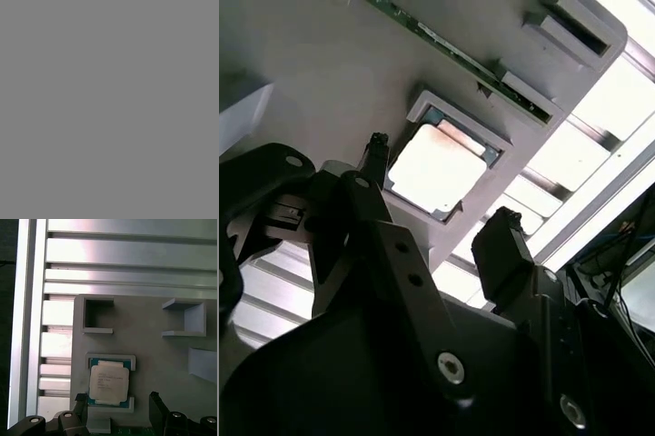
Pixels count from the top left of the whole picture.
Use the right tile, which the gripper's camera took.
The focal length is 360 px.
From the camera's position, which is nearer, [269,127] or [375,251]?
[375,251]

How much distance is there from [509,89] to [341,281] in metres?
0.12

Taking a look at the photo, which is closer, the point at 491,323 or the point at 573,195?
the point at 491,323

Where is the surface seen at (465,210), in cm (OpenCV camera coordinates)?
(1.7, -0.5, 22.6)

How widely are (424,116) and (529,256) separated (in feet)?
0.30

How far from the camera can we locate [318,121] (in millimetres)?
193

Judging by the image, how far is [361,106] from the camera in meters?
0.19

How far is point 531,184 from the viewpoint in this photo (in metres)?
0.23

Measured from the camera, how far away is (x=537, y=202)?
0.23 metres

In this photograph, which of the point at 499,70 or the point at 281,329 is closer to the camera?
the point at 499,70

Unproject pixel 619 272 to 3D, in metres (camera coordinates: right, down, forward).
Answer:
(0.515, 0.156, 1.055)

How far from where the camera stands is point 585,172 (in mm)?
224

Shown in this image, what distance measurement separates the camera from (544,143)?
0.21 meters

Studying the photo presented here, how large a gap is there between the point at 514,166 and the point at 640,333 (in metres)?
1.55

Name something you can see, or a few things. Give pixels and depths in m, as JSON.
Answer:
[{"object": "cpu", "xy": [435, 169], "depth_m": 0.195}]

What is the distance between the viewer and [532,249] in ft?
0.84

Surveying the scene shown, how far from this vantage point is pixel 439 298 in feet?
0.26

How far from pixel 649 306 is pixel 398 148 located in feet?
4.55
